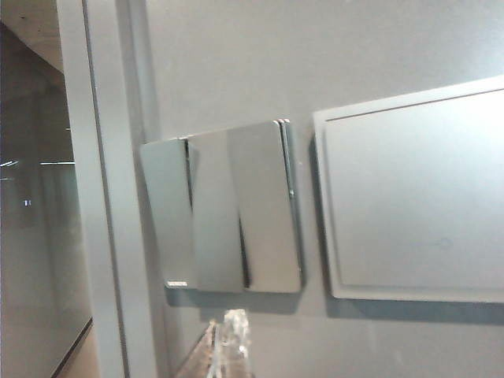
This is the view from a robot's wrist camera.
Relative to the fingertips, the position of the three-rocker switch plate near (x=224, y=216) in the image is higher.
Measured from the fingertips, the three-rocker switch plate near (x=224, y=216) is 88 millimeters away.
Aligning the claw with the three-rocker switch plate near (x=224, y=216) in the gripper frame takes 9 millimeters to the left and 25 millimeters down.
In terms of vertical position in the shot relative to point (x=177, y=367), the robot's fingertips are further up.
